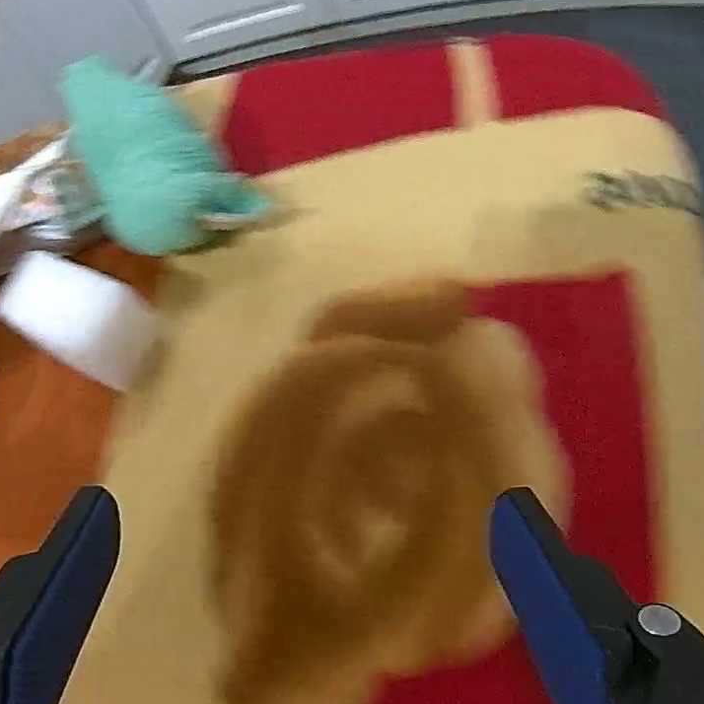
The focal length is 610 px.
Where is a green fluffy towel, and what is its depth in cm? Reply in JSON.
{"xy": [167, 189], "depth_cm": 21.7}
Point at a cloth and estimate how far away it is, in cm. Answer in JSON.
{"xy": [517, 176], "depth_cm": 21.0}
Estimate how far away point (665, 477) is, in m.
0.14
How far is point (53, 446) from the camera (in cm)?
21.8
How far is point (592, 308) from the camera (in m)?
0.17
